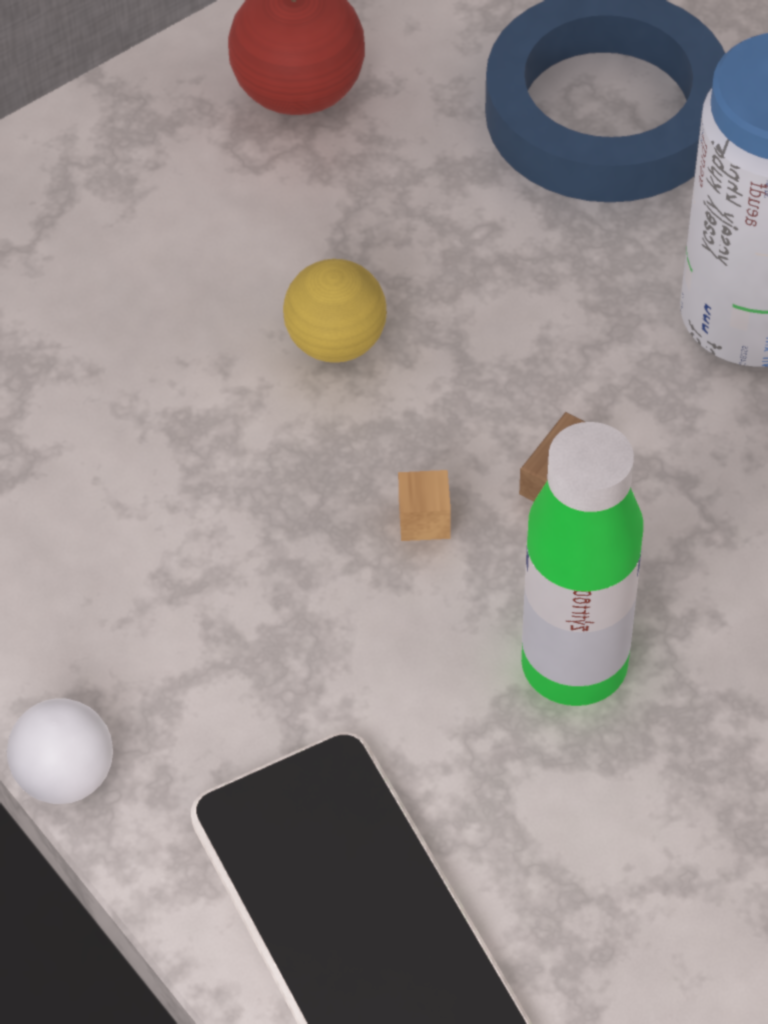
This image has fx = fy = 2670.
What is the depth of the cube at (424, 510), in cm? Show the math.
Physical size ≈ 2.8 cm
Edge pixels: (423, 471), (426, 539)
Apparent size = √((426 − 423)² + (539 − 471)²) = 68 px
Distance from the camera = focal length × physical size ÷ apparent size = 2670 × 2.8 ÷ 68 = 109.9 cm
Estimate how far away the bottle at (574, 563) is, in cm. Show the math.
Physical size ≈ 4.1 cm
Edge pixels: (526, 560), (639, 567)
Apparent size = √((639 − 526)² + (567 − 560)²) = 113 px
Distance from the camera = focal length × physical size ÷ apparent size = 2670 × 4.1 ÷ 113 = 96.9 cm
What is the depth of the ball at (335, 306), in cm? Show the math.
Physical size ≈ 4.3 cm
Edge pixels: (335, 259), (335, 362)
Apparent size = 362 − 259 = 103 px
Distance from the camera = focal length × physical size ÷ apparent size = 2670 × 4.3 ÷ 103 = 111.5 cm
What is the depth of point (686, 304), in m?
1.134
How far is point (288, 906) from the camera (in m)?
0.984
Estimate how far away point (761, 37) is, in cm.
105.1
